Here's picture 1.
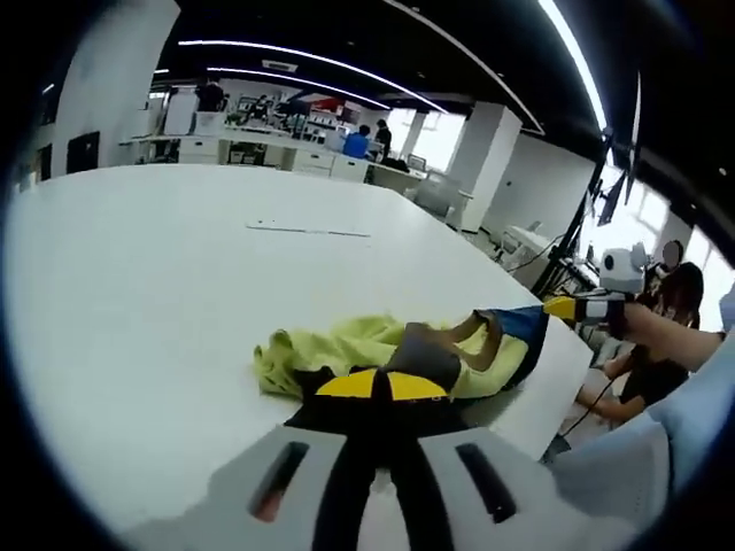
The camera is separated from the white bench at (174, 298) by twenty-two centimetres.
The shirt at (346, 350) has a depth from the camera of twenty-two centimetres.
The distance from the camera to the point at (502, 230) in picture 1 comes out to four hundred sixty-three centimetres.
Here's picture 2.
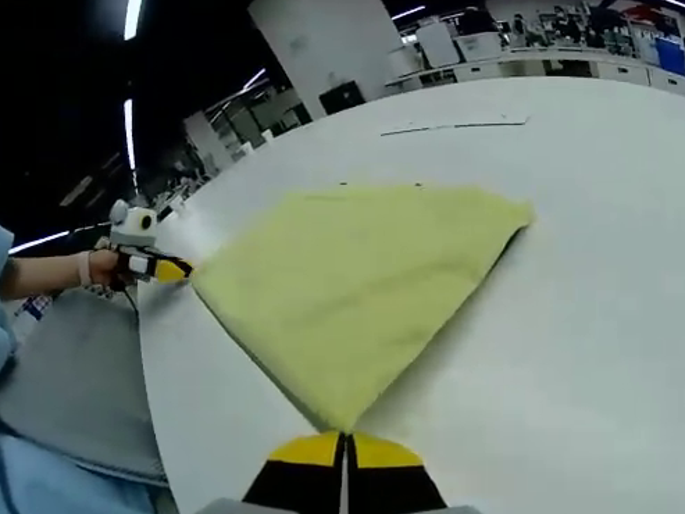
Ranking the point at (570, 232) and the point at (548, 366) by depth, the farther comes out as the point at (570, 232).
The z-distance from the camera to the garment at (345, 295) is nineteen centimetres.
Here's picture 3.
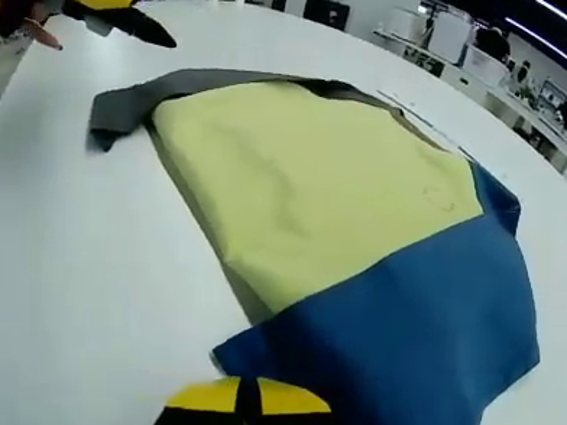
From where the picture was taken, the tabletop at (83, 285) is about twelve centimetres away.
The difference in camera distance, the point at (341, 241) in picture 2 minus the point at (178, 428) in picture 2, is nine centimetres.
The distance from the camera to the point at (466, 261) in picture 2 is seventeen centimetres.
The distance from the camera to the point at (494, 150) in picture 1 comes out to three hundred sixty centimetres.
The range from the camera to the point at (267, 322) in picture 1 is twenty-six centimetres.
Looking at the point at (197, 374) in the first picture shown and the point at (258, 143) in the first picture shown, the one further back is the point at (258, 143) in the first picture shown.
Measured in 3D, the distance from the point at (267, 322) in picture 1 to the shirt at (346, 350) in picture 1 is eleven centimetres.
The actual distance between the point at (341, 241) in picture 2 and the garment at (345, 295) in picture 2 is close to eight centimetres.
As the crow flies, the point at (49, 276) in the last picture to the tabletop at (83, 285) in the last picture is two centimetres.
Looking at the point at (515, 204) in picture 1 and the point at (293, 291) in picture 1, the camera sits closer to the point at (293, 291) in picture 1.
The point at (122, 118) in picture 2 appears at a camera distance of three hundred thirty-eight centimetres.
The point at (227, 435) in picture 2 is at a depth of fifteen centimetres.
